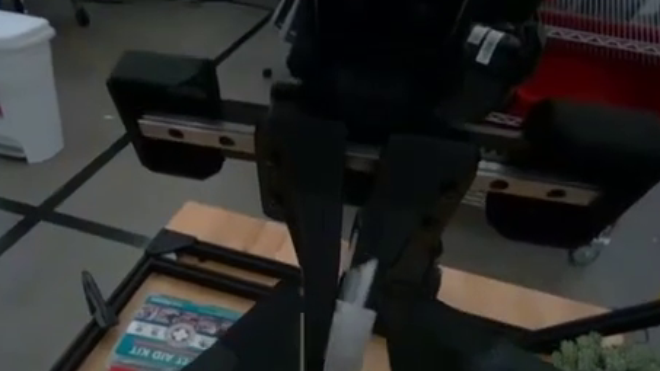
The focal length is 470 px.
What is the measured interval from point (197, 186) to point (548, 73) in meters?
1.581

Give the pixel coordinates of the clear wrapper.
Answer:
(341, 344)

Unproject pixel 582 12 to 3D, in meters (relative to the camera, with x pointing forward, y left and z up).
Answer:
(1.884, -0.951, 0.653)

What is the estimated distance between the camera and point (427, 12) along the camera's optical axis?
15.3 cm

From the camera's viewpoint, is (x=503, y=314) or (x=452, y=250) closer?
(x=503, y=314)

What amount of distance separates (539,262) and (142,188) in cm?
184.4

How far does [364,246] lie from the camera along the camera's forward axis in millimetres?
152

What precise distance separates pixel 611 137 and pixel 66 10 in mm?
4726

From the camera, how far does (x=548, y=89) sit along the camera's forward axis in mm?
1882

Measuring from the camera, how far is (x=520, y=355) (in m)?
0.067

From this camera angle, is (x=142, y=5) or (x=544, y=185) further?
(x=142, y=5)

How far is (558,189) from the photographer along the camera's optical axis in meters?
0.177

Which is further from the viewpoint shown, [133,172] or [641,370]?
[133,172]

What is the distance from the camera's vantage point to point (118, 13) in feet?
13.642

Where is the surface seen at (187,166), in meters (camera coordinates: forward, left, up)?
(0.198, 0.061, 0.008)

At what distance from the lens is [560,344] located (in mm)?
595

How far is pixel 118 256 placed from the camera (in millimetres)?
1775

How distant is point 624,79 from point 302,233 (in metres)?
2.106
